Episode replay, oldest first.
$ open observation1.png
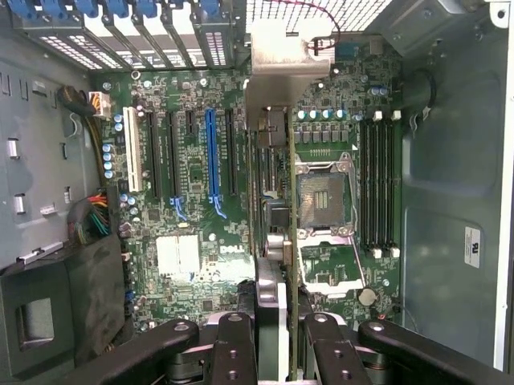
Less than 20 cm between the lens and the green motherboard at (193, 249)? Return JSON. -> {"value": false}
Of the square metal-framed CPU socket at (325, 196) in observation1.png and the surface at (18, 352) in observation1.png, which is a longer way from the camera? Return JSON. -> {"value": "square metal-framed CPU socket at (325, 196) in observation1.png"}
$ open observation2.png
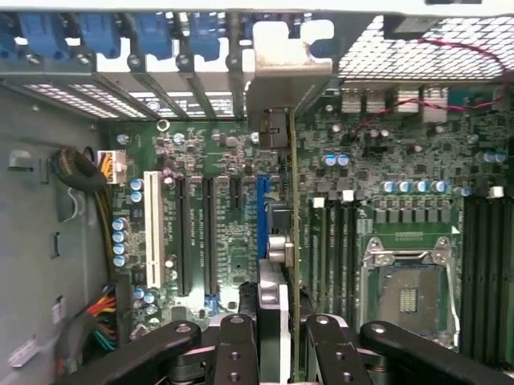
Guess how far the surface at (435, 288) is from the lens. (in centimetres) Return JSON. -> {"value_cm": 25.0}
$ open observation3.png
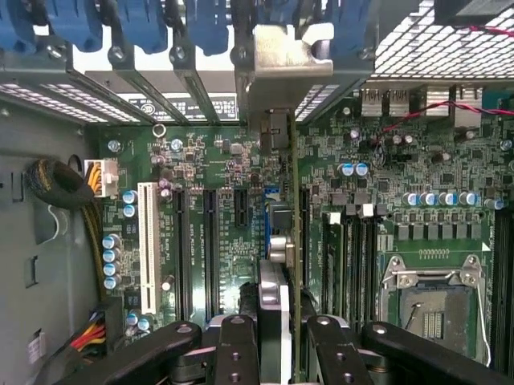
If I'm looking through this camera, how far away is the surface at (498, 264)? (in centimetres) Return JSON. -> {"value_cm": 22.3}
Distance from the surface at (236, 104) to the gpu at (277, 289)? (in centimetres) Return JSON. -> {"value_cm": 9.5}
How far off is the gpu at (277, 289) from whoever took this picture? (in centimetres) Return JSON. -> {"value_cm": 12.3}
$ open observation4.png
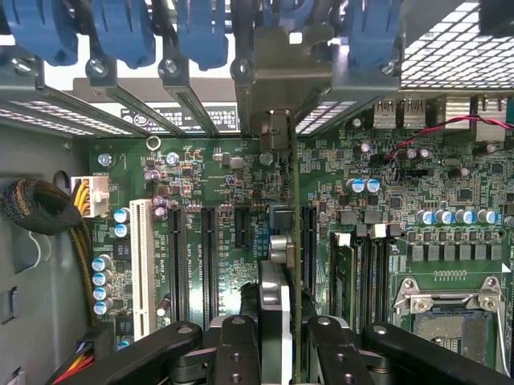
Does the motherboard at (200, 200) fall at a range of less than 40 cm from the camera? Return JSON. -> {"value": true}
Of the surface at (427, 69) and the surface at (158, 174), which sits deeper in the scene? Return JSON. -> {"value": "surface at (158, 174)"}
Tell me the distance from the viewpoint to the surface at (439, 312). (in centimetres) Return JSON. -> {"value_cm": 20.5}
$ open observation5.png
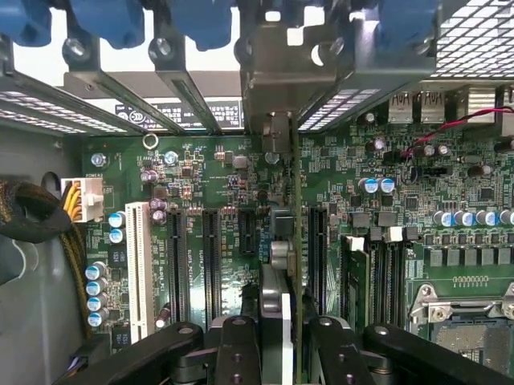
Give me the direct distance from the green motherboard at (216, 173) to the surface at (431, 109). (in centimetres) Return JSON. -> {"value_cm": 12.3}
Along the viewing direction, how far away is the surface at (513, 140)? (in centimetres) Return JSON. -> {"value_cm": 17.6}
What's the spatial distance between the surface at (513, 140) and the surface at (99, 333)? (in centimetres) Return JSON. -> {"value_cm": 26.3}
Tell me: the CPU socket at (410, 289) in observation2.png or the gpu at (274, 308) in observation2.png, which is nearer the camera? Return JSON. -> {"value": "gpu"}
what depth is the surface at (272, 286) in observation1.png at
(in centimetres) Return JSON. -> {"value_cm": 12.8}
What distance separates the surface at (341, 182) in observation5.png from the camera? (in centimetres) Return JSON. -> {"value_cm": 18.6}
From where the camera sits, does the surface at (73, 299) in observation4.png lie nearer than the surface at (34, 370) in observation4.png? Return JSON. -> {"value": false}
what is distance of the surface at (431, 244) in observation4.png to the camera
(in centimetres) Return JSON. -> {"value_cm": 19.9}
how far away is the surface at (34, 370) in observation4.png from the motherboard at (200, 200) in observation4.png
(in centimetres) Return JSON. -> {"value_cm": 12.1}
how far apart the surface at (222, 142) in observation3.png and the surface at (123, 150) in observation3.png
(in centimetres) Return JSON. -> {"value_cm": 6.6}
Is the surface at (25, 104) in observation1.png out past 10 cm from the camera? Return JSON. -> {"value": true}
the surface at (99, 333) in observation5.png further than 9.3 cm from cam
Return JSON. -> {"value": true}
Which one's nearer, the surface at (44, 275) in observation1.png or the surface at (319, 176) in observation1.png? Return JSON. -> {"value": "surface at (44, 275) in observation1.png"}
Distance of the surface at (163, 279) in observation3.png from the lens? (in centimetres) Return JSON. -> {"value_cm": 21.5}
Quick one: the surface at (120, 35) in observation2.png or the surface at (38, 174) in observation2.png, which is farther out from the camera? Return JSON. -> {"value": "surface at (38, 174) in observation2.png"}
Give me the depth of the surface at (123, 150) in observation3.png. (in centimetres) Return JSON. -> {"value_cm": 21.1}
